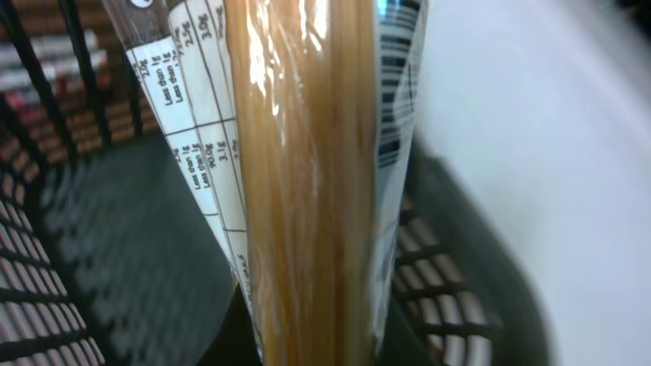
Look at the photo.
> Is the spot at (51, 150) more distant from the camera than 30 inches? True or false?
false
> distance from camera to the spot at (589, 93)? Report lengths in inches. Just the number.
16.9
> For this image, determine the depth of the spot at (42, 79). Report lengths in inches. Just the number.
10.5
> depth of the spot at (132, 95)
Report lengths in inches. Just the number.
13.5
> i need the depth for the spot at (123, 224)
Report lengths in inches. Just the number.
14.6
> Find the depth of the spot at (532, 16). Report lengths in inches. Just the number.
17.2
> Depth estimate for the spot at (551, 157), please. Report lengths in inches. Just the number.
16.1
